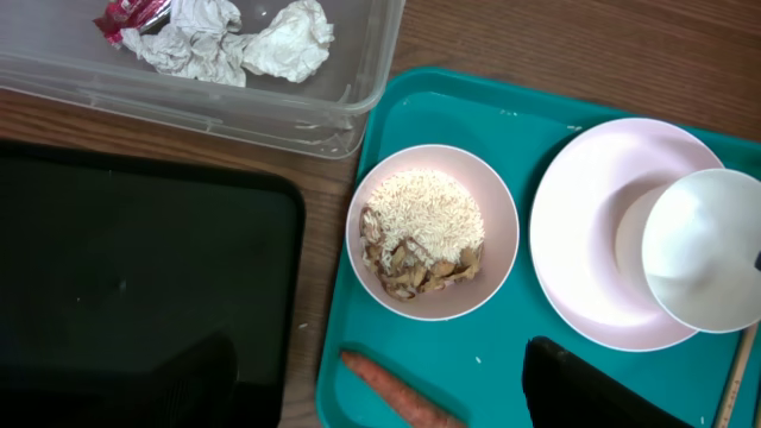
Relative to where the hand is now, is the plate located at [633, 155] left or right?
A: right
B: left
-> A
Relative to where the hand is now, is the bowl located at [442, 304] left or right?
A: right
B: left
-> A
Relative to where the hand is now, is the carrot left or right?
A: right
B: left
-> A
Relative to where the hand is now, is the teal tray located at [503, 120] left or right?
A: left
B: right
-> B
For alignment with the carrot, how much vertical motion in the tool frame does the gripper need?
A: 18.4 centimetres up
B: 18.4 centimetres down
-> B
Would the hand remain short of the bowl located at [442, 304] following a 6.6 centimetres forward move along its axis?
A: No
B: Yes
-> B
Teleop check: in the wrist view, should I jog up or down to line up with the teal tray, and how far?
-> 0.2 centimetres up
